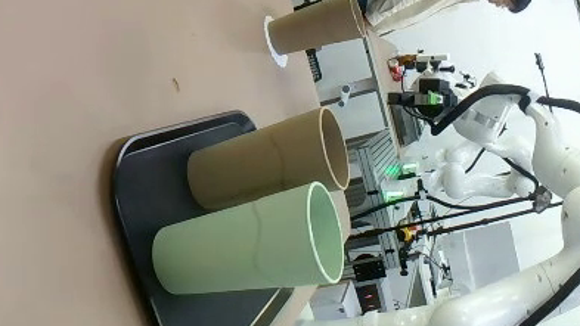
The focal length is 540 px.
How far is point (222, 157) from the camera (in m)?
0.525
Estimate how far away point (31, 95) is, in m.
0.353
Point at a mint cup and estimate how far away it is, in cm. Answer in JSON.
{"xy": [272, 241], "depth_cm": 40.8}
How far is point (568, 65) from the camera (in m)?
3.127
